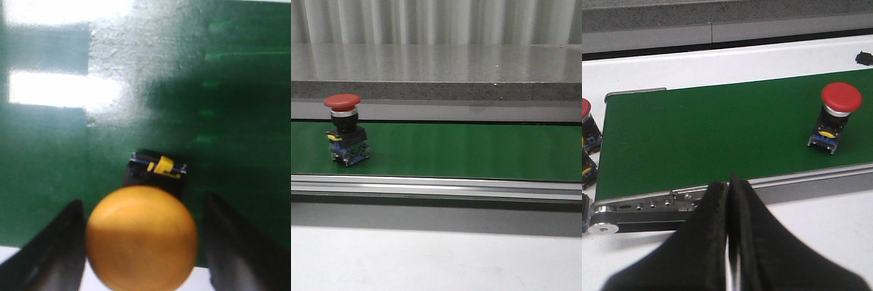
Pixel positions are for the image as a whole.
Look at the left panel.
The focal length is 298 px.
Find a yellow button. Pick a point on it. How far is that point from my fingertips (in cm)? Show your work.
Where the fingertips would meet: at (148, 220), depth ~ 11.7 cm
Yellow button: at (140, 237), depth ~ 10.3 cm
Forward = object depth - fingertip depth = 10.3 - 11.7 = -1.4 cm
Right of the fingertips ~ -0.3 cm
Down from the fingertips ~ 0.2 cm
Distance = sqrt(forward**2 + right**2 + down**2) = sqrt((-1.4)**2 + (-0.3)**2 + 0.2**2) = 1.4 cm
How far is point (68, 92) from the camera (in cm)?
16.8
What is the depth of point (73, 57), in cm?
16.6
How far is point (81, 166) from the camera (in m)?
0.173
